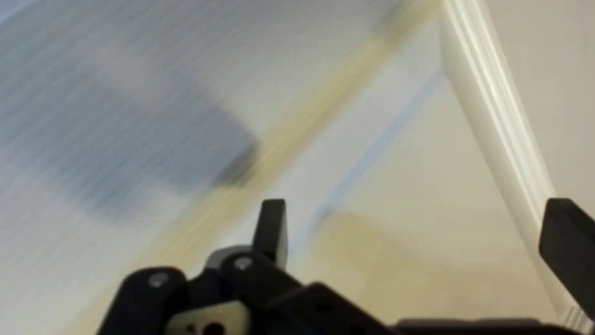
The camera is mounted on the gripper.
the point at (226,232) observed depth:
0.164 m.
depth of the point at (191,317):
0.110 m.
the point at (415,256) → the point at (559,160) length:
0.146 m.
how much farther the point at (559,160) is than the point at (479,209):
0.047 m.
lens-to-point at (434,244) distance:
0.237 m.
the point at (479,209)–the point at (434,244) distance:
0.041 m.
